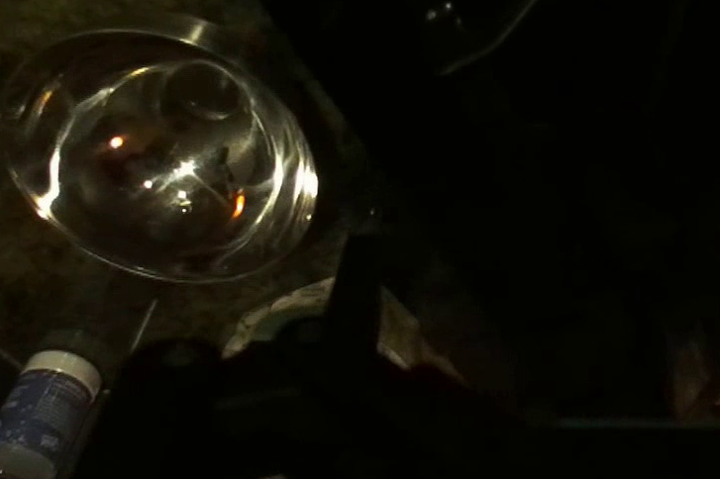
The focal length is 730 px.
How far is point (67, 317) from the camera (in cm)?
43.3
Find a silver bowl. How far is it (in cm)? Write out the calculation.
Location: (154, 142)
Opposite edges: (57, 43), (259, 268)
Size in pixels = √((259 - 57)² + (268 - 43)²) = 302 px
Actual size ≈ 11.9 cm
Depth = focal length × actual size / size in pixels = 730 × 11.9 / 302 = 28.8 cm
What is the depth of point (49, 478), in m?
0.389
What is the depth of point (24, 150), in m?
0.293
